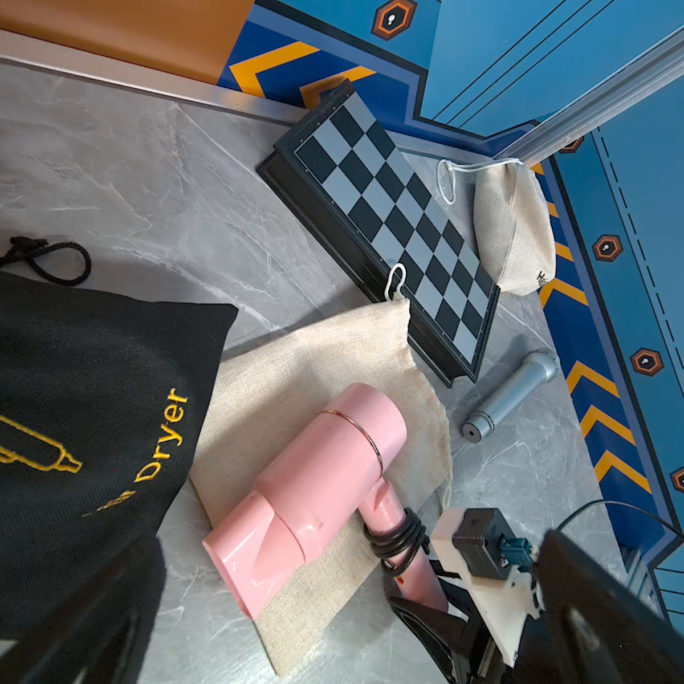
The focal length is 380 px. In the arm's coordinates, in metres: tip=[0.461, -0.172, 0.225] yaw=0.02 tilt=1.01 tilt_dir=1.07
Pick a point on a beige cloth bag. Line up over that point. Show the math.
Beige cloth bag: at (279, 383)
Going straight down, the gripper lands at: (159, 515)
Error right in the image ≈ 0.083 m
Error up in the image ≈ 0.092 m
Image right, in the arm's axes = (cos(yaw), sin(yaw)) = (cos(0.02), sin(0.02)) = (1.000, 0.020)
Image up, in the arm's axes = (-sin(yaw), cos(yaw)) = (-0.020, 1.000)
Move = error right × image right + error up × image up = 0.083 × (1.000, 0.020) + 0.092 × (-0.020, 1.000) = (0.081, 0.094) m
Target = tip + move = (0.461, -0.172) + (0.081, 0.094) = (0.542, -0.078) m
Length of the move = √(0.081² + 0.094²) = 0.124 m
Already lined up (within 0.02 m)? 0.124 ≥ 0.02, so no
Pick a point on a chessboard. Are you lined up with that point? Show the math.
Chessboard: at (336, 169)
Going straight down, the gripper lands at: (159, 515)
Error right in the image ≈ 0.109 m
Error up in the image ≈ 0.292 m
Image right, in the arm's axes = (cos(yaw), sin(yaw)) = (cos(0.02), sin(0.02)) = (1.000, 0.020)
Image up, in the arm's axes = (-sin(yaw), cos(yaw)) = (-0.020, 1.000)
Move = error right × image right + error up × image up = 0.109 × (1.000, 0.020) + 0.292 × (-0.020, 1.000) = (0.103, 0.294) m
Target = tip + move = (0.461, -0.172) + (0.103, 0.294) = (0.564, 0.122) m
Length of the move = √(0.103² + 0.294²) = 0.312 m
Lined up (within 0.02 m)? 0.312 ≥ 0.02, so no
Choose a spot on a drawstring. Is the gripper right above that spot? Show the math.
Drawstring: at (28, 248)
Going straight down, the gripper lands at: (159, 515)
Error right in the image ≈ -0.096 m
Error up in the image ≈ 0.145 m
Image right, in the arm's axes = (cos(yaw), sin(yaw)) = (cos(0.02), sin(0.02)) = (1.000, 0.020)
Image up, in the arm's axes = (-sin(yaw), cos(yaw)) = (-0.020, 1.000)
Move = error right × image right + error up × image up = -0.096 × (1.000, 0.020) + 0.145 × (-0.020, 1.000) = (-0.099, 0.143) m
Target = tip + move = (0.461, -0.172) + (-0.099, 0.143) = (0.362, -0.029) m
Length of the move = √((-0.099)² + 0.143²) = 0.174 m
Lined up (within 0.02 m)? 0.174 ≥ 0.02, so no
